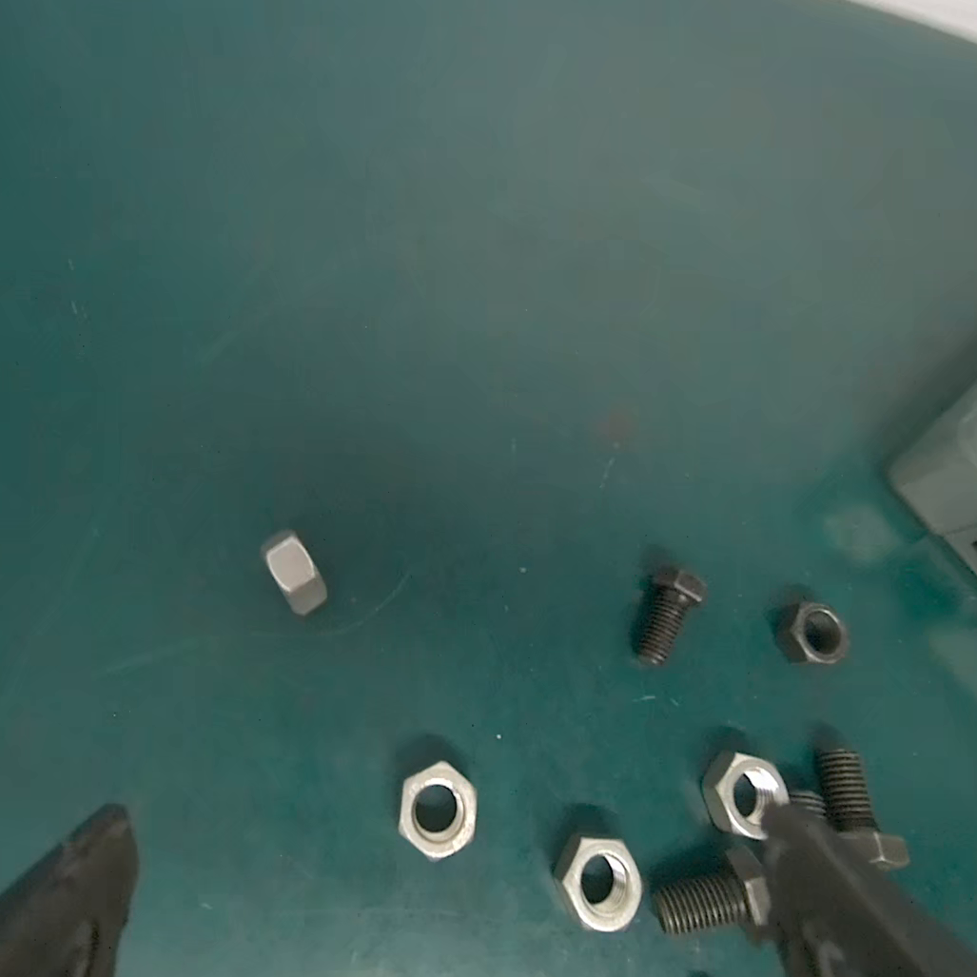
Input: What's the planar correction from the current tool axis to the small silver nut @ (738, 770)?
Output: right 0.098 m; down 0.085 m
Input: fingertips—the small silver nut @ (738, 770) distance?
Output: approximately 0.157 m
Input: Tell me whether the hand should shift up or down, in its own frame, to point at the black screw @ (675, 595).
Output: down
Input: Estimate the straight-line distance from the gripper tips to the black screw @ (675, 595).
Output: approximately 0.157 m
